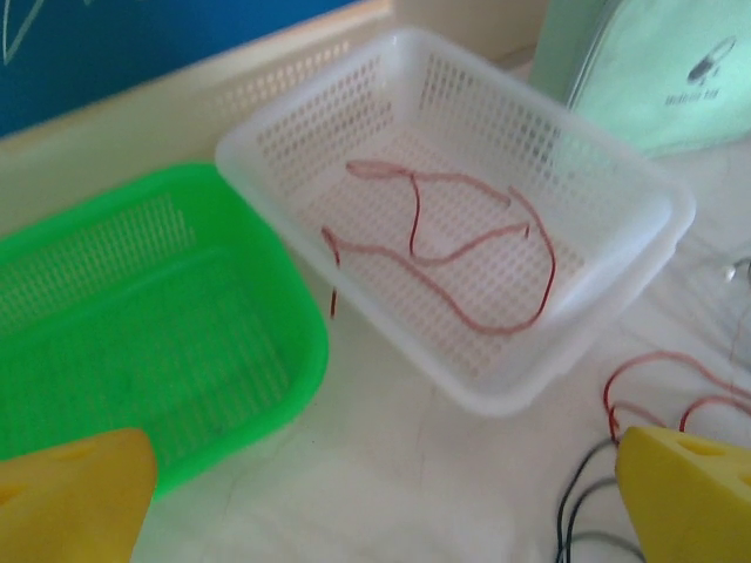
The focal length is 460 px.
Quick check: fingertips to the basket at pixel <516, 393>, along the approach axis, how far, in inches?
6.7 in
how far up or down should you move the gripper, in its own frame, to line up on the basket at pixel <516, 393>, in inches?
down: 4.9 in
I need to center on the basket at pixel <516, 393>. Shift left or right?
right
